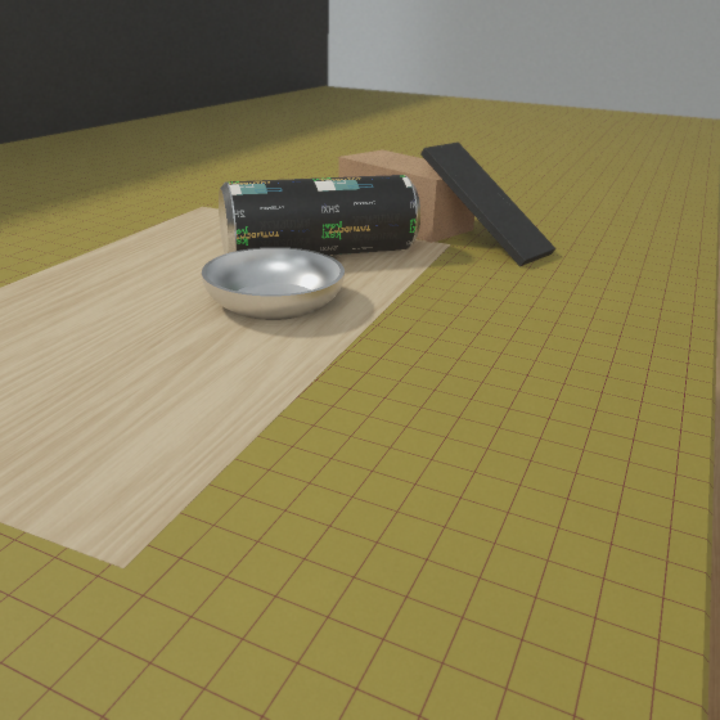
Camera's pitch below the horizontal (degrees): 27
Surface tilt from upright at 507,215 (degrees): 58
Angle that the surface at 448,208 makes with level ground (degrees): 90
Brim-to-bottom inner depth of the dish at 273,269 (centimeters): 2
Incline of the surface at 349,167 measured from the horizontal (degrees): 89
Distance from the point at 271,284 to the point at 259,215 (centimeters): 5
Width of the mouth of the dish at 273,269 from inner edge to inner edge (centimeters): 8
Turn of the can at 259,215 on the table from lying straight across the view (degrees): 17
